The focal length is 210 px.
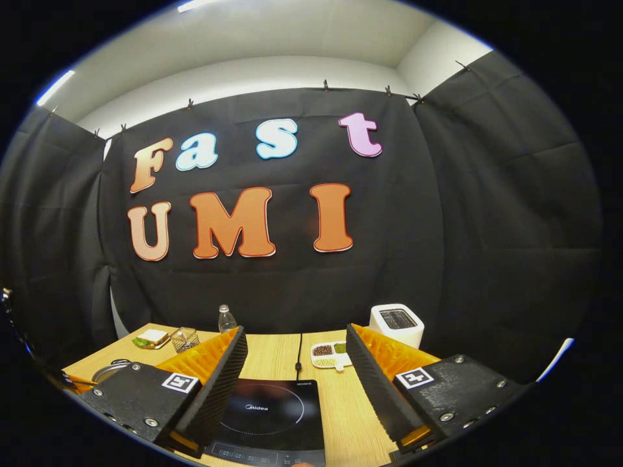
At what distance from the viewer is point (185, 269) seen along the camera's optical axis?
78.1 centimetres

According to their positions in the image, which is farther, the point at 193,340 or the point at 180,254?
the point at 180,254

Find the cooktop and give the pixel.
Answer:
[264, 408]

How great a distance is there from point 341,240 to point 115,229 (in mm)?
1123

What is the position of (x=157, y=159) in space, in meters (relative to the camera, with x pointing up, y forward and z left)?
(0.427, 0.754, 0.744)

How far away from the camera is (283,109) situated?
2.716 feet

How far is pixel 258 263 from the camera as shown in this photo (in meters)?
0.808

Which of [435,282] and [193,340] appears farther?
[435,282]

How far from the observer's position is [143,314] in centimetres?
75.5

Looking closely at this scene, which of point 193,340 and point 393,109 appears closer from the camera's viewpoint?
point 193,340

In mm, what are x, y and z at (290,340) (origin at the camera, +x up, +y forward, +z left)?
(-454, 686, 70)

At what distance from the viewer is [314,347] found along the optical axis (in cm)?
60.6

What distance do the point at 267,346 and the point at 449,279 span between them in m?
0.857

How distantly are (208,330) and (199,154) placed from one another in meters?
0.932

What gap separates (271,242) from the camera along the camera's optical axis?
2.665 ft

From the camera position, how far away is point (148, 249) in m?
0.752

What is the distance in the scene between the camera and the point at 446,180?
829 mm

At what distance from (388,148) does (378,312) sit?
0.790 m
